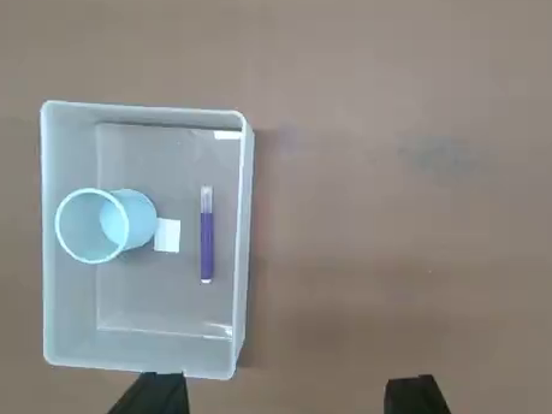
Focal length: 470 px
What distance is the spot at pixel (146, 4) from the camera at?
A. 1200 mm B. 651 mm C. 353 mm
B. 651 mm
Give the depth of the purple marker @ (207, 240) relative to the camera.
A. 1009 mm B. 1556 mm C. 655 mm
C. 655 mm
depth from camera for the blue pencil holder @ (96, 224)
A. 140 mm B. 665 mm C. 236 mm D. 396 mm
B. 665 mm
